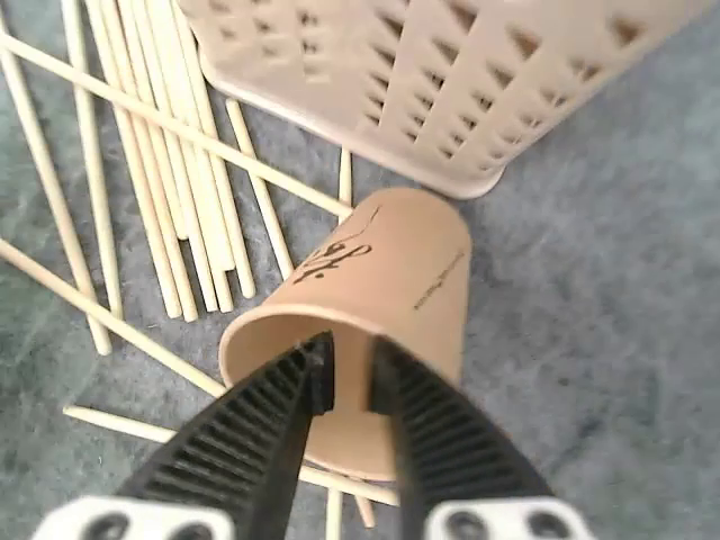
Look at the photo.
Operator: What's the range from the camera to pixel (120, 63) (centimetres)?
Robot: 22.6
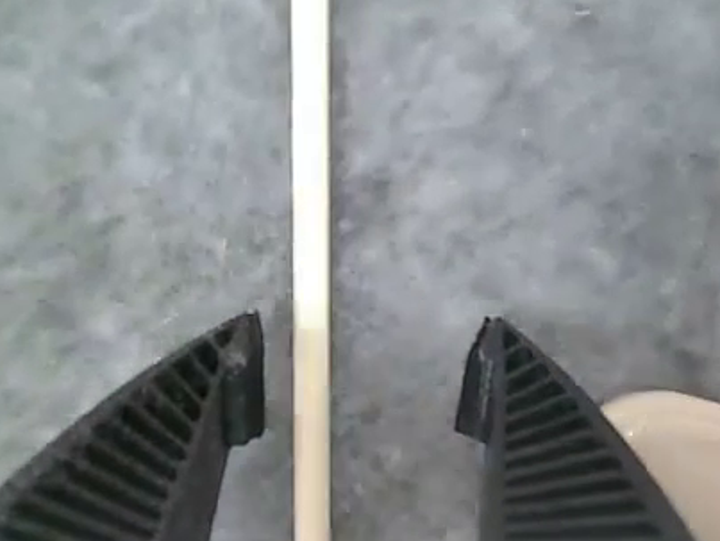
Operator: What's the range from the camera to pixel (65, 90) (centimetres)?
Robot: 12.9
